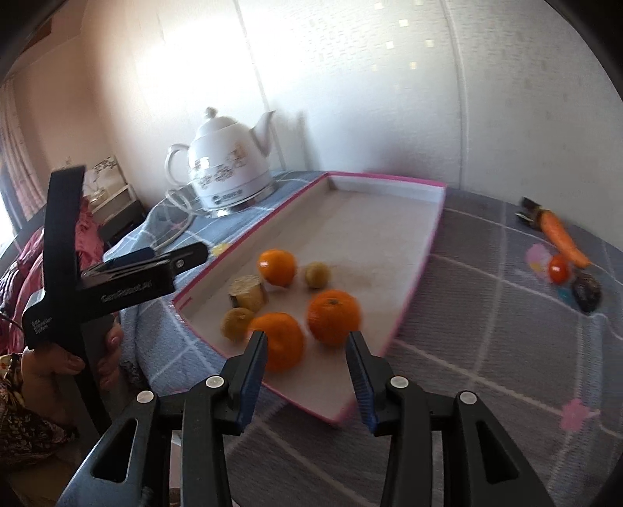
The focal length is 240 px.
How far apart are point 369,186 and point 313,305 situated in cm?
23.9

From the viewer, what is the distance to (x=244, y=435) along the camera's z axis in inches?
4.95

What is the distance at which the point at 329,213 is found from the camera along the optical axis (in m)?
0.310

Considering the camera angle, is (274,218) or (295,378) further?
(274,218)

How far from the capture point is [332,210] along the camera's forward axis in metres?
0.314

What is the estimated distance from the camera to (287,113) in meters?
0.413

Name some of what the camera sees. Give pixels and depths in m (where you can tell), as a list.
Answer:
- small red fruit (559, 269)
- carrot (563, 238)
- tray (389, 224): 0.263 m
- dark fruit (586, 293)

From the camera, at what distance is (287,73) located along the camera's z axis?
34.4cm

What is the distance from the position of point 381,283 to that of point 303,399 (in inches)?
4.55

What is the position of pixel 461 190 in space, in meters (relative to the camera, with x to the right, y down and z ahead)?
(0.240, -0.123, 0.297)

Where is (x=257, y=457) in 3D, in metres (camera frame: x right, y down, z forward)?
(-0.031, 0.117, 0.113)

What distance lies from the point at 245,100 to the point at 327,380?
582 millimetres

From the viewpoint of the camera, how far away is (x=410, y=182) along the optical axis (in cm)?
28.4

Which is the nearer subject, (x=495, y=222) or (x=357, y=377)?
(x=357, y=377)

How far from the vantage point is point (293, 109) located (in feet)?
1.306

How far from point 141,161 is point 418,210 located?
5.531 feet

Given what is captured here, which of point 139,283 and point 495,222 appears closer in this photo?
point 139,283

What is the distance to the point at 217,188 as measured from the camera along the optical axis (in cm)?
36.2
